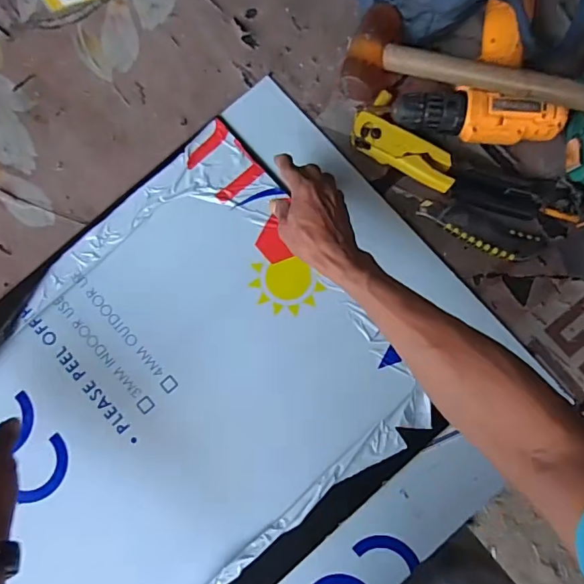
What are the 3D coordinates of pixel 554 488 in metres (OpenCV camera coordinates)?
(0.156, 0.117, 0.280)

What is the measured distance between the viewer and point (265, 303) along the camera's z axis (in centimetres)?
55.8

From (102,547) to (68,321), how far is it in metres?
0.26

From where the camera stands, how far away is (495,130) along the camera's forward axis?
21.78 inches

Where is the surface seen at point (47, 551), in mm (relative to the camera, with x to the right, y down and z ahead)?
(-275, 292, 522)

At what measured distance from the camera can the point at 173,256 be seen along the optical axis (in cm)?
56.3

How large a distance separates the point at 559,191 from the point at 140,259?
498 mm

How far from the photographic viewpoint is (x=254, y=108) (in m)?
0.59

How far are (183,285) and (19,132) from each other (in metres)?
0.28

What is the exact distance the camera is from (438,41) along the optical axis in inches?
23.67

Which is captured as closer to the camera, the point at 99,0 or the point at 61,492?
the point at 61,492

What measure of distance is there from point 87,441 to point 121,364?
9.4 cm

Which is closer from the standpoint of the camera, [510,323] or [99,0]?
[510,323]

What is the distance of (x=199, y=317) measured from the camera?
0.56 meters

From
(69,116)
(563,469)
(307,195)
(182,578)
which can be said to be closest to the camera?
(563,469)

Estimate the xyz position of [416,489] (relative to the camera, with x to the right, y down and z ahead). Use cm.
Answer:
(14.0, 22.2, 52.8)

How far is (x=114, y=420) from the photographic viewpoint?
538mm

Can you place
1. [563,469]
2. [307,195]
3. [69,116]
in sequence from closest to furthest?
1. [563,469]
2. [307,195]
3. [69,116]

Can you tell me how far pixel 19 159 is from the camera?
0.59 meters

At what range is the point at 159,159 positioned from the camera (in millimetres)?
588

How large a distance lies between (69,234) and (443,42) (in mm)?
511

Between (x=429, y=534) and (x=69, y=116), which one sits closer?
(x=429, y=534)

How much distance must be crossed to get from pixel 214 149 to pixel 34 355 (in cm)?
32.0
